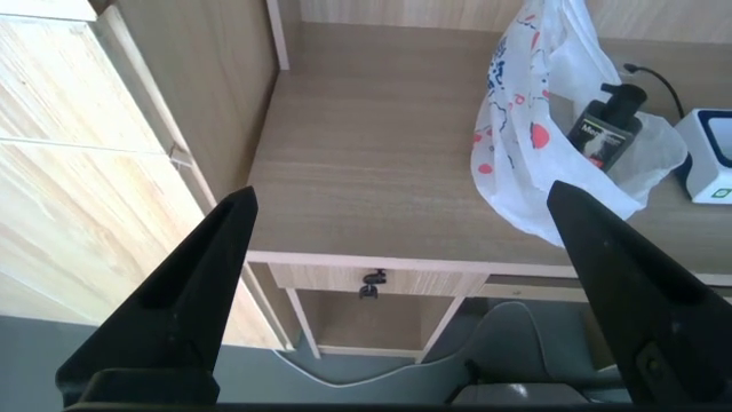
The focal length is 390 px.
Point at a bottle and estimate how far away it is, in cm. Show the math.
Pixel: (606, 129)
Endpoints: (587, 105), (634, 138)
Size in pixels = √((634 − 587)² + (138 − 105)²) = 57 px
True size ≈ 5.9 cm
Distance = focal length × true size ÷ size in pixels = 390 × 5.9 ÷ 57 = 40.4 cm
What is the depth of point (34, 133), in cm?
34.5
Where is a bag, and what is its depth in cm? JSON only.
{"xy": [538, 45], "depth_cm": 42.4}
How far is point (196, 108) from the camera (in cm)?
37.4
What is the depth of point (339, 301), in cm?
98.0
